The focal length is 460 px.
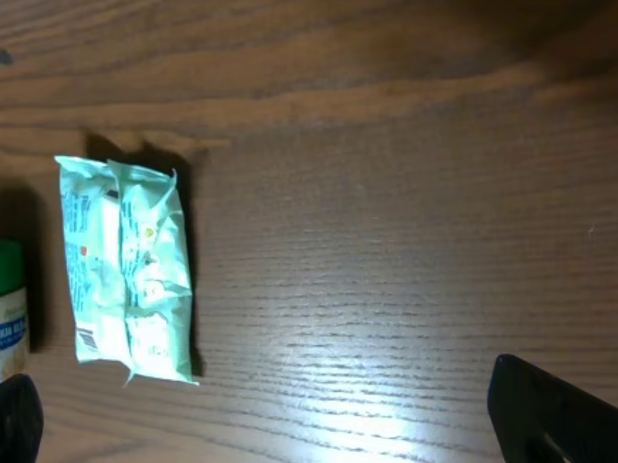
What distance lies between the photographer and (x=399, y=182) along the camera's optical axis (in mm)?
220

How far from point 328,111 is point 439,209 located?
69 mm

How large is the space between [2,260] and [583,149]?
29.8cm

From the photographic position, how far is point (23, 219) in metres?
0.282

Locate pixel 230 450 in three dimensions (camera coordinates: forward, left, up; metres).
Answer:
(0.265, 0.046, -0.129)

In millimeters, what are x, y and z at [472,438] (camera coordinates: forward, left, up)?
(228, -77, -98)

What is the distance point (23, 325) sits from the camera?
269 mm

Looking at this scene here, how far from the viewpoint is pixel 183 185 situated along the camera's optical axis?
0.814ft

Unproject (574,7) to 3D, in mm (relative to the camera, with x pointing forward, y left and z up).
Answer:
(194, -103, 88)

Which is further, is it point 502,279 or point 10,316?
point 10,316

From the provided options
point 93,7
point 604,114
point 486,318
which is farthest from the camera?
point 93,7

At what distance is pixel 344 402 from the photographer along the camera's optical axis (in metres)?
0.242

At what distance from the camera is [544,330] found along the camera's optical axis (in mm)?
213

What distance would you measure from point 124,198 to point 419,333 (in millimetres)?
162

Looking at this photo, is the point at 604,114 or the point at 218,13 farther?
the point at 218,13

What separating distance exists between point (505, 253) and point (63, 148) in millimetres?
249

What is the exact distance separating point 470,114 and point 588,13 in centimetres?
5.4

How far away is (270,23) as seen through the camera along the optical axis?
22.4cm

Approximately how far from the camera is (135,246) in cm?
23.6

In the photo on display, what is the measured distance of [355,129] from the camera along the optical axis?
0.726ft

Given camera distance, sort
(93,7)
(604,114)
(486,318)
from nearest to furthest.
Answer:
(604,114) < (486,318) < (93,7)

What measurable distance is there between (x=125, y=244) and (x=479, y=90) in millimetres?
184

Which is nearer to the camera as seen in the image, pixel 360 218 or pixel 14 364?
pixel 360 218
